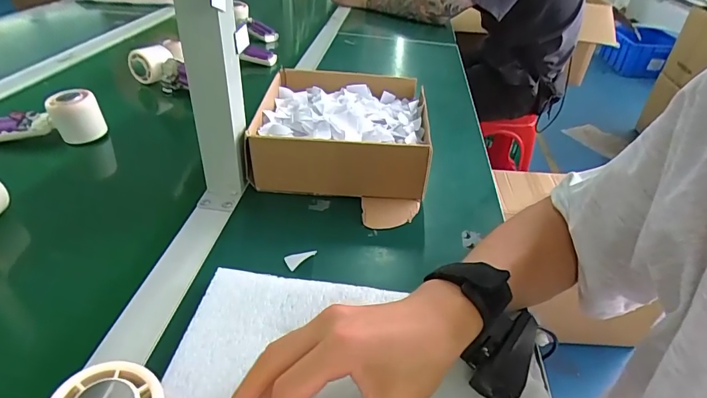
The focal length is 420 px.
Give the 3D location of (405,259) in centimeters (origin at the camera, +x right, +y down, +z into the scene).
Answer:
(5.2, 6.1, 42.5)

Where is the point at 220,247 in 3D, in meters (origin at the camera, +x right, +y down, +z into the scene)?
(-0.131, 0.048, 0.416)

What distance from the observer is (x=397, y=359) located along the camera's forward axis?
0.238m

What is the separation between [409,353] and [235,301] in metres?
0.168

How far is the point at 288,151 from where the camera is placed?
0.448 meters

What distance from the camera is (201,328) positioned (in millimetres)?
327

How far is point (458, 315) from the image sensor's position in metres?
0.269

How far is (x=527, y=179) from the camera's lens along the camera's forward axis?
134.8 cm

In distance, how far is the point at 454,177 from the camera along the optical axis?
533 mm

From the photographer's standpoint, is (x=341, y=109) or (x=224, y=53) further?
(x=341, y=109)

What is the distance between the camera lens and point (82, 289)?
483 millimetres

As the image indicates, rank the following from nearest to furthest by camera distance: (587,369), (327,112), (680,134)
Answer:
(680,134)
(327,112)
(587,369)

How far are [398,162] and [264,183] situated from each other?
0.152 meters

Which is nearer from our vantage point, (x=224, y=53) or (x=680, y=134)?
(x=680, y=134)

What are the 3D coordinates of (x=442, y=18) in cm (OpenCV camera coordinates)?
(25.3, -51.1, 120.0)

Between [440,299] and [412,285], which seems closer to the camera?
[440,299]

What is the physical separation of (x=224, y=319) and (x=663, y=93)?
8.393 ft

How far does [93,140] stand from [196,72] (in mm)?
259

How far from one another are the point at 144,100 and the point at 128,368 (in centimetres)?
62.8

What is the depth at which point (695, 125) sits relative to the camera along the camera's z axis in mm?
251

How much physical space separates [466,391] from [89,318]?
422mm

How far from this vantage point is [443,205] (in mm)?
482

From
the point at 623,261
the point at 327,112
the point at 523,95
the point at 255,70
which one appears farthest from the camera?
the point at 523,95
